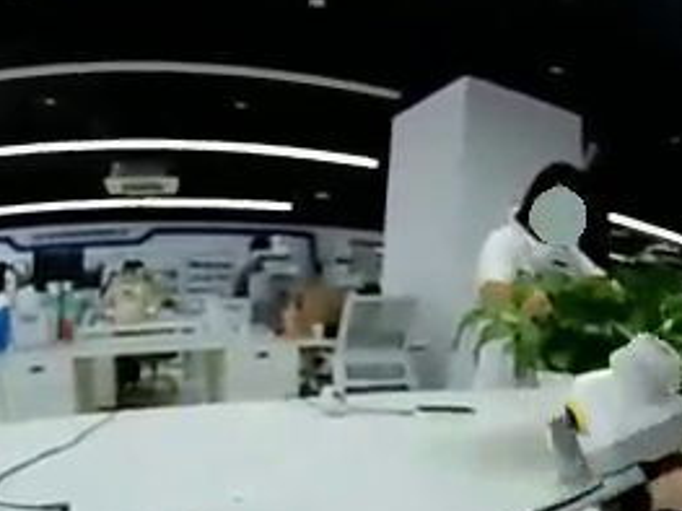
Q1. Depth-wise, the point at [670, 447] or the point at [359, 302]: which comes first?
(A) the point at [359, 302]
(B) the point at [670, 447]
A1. B

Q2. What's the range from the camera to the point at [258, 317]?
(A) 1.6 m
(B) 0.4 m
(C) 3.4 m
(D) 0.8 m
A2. C

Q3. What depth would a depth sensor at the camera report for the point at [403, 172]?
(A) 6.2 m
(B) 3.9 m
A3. B

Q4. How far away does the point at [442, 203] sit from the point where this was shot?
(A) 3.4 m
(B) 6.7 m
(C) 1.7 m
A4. A

